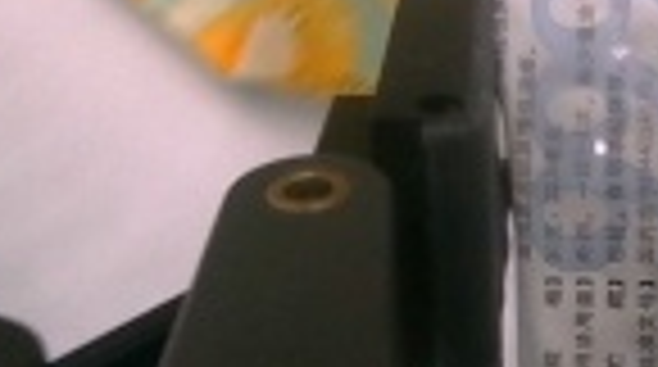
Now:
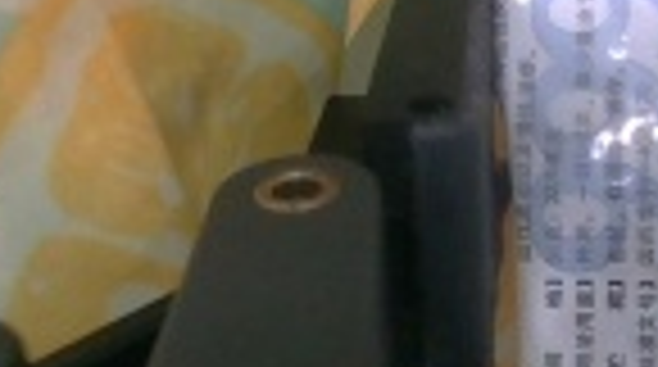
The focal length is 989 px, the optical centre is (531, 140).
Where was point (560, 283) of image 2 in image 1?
moved
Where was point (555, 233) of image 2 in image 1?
moved
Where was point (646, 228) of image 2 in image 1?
moved
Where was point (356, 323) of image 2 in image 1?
on the gripper
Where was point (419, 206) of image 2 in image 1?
on the gripper
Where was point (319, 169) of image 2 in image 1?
on the gripper
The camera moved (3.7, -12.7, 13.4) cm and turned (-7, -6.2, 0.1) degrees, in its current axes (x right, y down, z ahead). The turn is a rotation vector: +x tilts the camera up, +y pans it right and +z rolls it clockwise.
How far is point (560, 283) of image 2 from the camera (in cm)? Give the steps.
Same point in image 1: it moved, so can't triangulate
Estimated depth ≈ 8.8 cm
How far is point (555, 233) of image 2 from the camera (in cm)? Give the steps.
Same point in image 1: it moved, so can't triangulate
Estimated depth ≈ 8.8 cm
